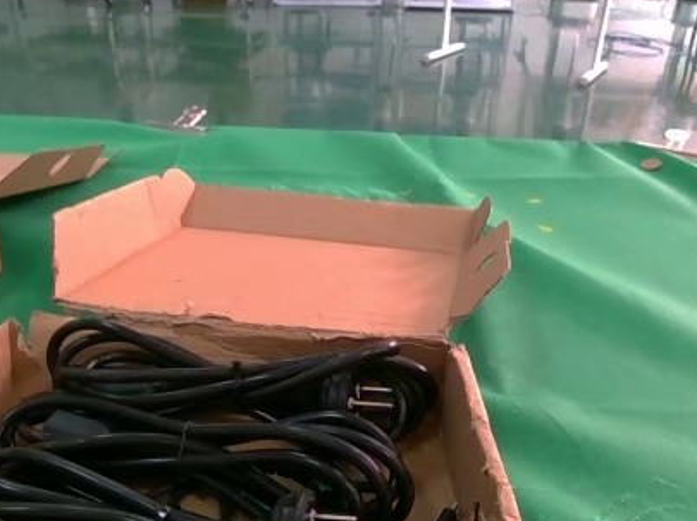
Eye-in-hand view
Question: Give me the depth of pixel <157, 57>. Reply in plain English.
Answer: 398.8 centimeters or so.

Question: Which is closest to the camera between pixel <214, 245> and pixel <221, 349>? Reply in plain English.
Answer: Should be pixel <221, 349>.

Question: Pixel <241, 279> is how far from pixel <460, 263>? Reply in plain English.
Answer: About 15.2 centimeters apart.

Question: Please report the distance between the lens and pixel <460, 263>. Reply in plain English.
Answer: Close to 47.5 centimeters.

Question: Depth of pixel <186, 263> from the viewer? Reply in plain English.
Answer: That's 46.9 centimeters.

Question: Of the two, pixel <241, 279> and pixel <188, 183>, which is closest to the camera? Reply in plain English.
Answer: Pixel <241, 279>.

